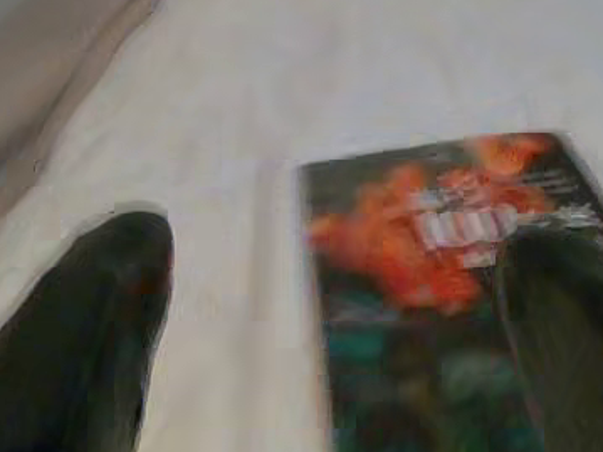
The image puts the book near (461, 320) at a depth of 29.0 cm.
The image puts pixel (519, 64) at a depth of 48.5 cm.
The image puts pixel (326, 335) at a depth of 29.6 cm.
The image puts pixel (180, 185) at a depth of 40.9 cm.
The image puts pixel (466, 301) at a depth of 29.7 cm.
